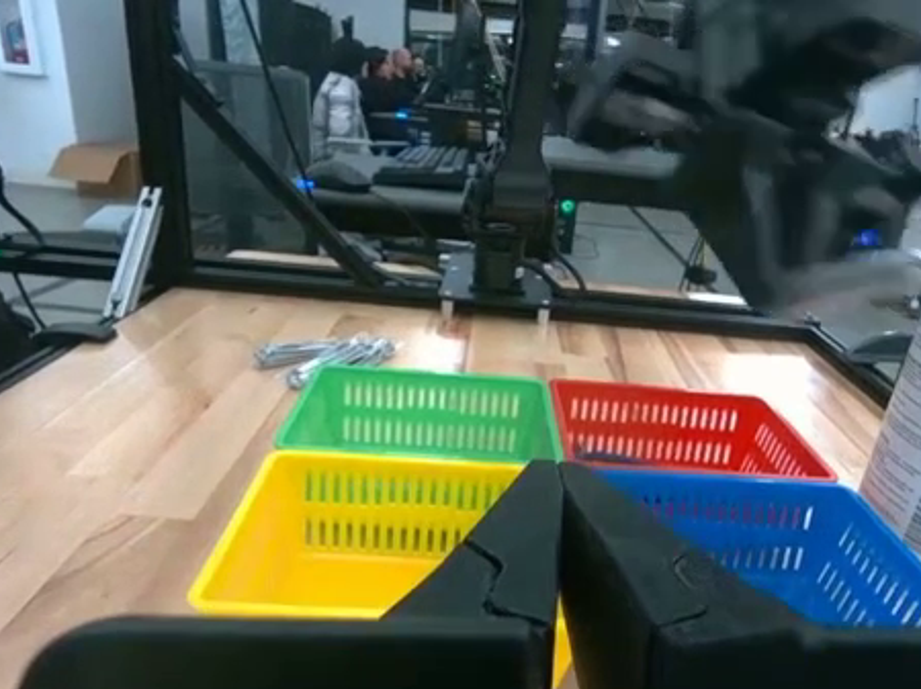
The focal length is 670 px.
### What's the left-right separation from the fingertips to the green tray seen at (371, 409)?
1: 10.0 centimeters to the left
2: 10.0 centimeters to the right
1

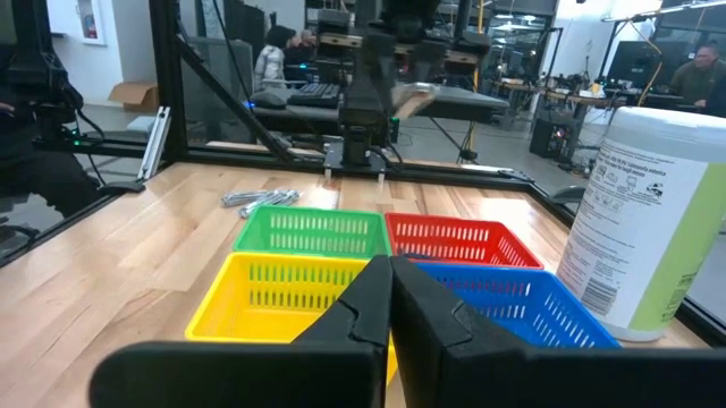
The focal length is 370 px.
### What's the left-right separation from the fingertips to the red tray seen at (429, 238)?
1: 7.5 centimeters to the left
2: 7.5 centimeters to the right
2

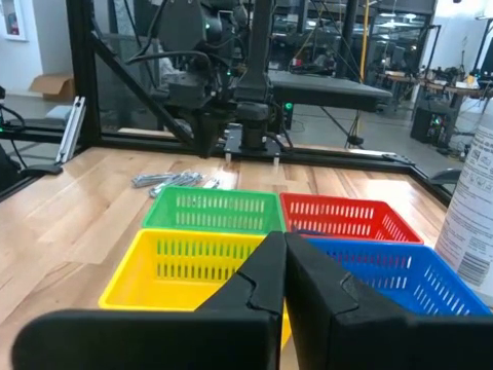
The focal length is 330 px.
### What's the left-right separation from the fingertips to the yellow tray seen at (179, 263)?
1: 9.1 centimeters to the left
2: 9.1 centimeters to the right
1

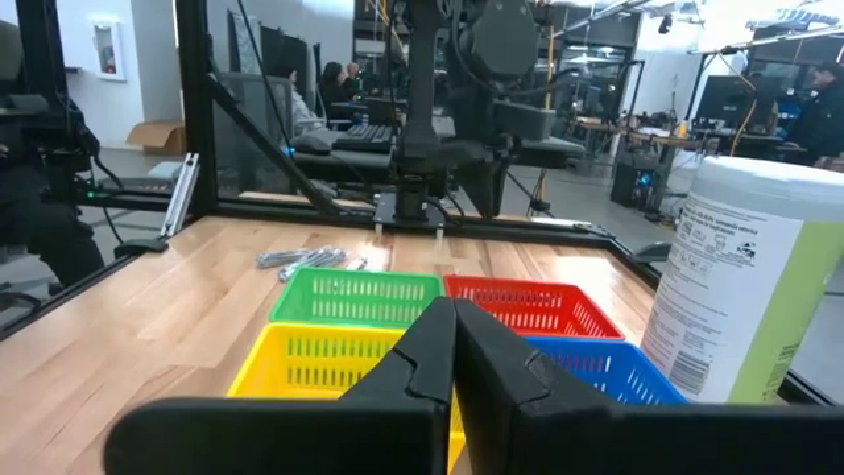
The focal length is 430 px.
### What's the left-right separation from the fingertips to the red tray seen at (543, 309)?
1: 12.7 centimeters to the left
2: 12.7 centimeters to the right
2

